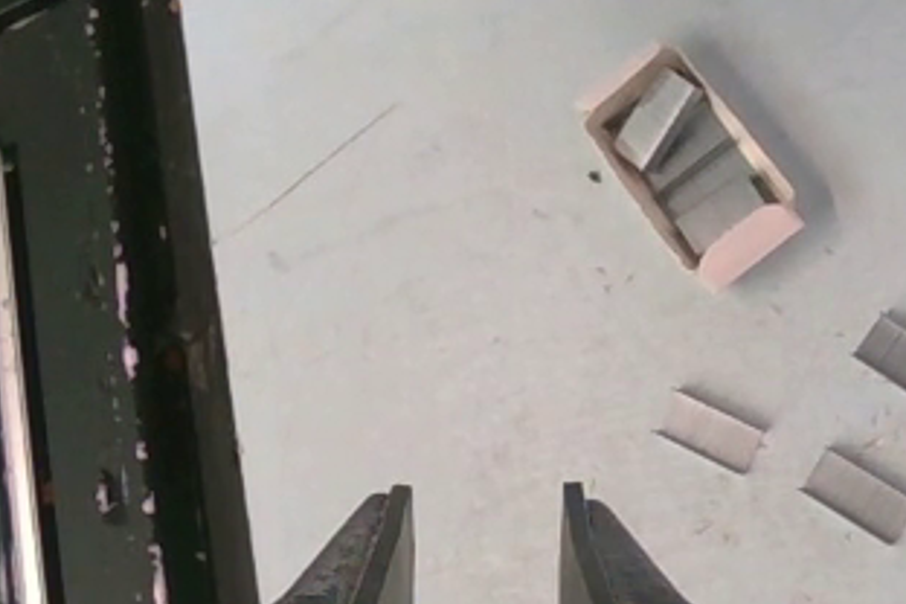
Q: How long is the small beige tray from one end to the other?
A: 2.5 inches
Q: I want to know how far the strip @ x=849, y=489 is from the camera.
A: 12.4 inches
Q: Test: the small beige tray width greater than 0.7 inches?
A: yep
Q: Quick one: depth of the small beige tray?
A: 12.4 inches
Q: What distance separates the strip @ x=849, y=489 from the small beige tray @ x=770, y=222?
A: 2.8 inches
